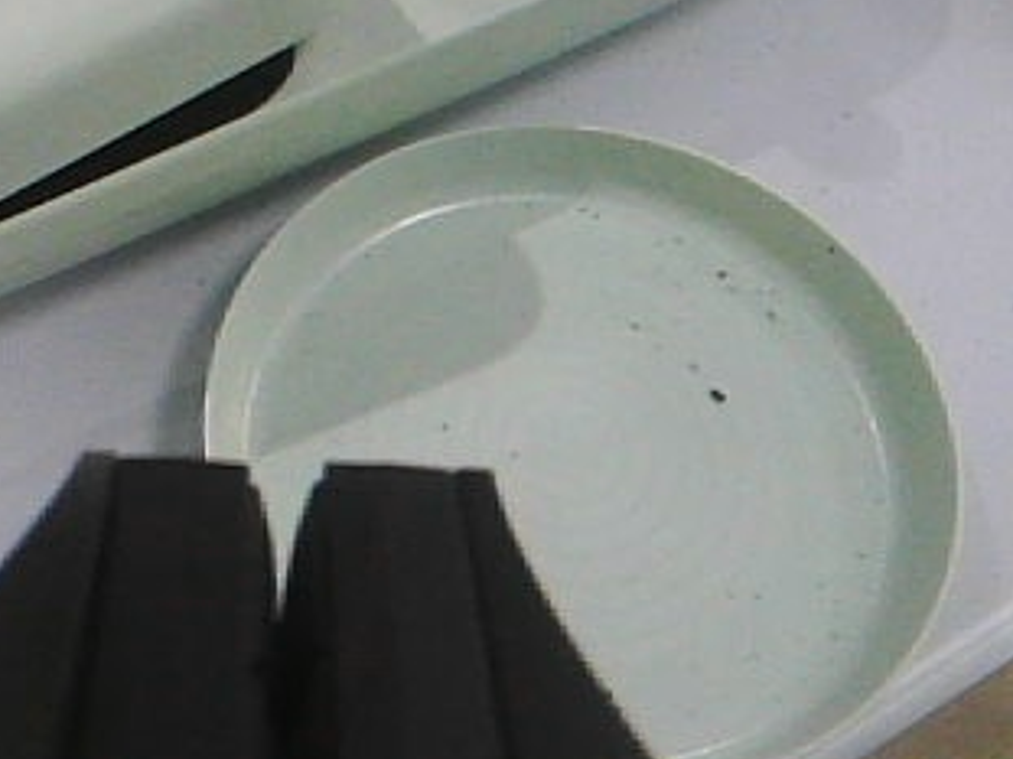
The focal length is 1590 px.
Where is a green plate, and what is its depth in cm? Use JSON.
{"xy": [587, 317], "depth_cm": 43.2}
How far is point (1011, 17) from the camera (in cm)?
50.4
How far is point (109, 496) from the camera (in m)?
0.11
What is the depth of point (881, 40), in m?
0.50
